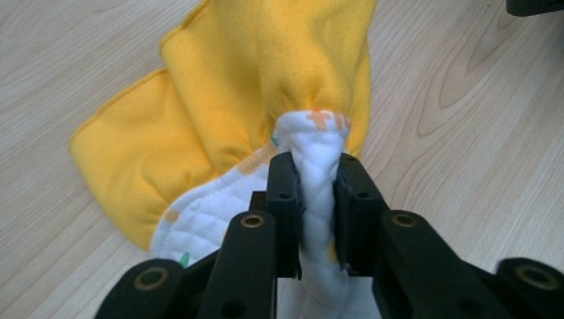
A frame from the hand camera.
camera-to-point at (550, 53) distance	213 millimetres
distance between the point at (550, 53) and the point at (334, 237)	242 millimetres
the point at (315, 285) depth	89 millimetres
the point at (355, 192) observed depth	80 millimetres
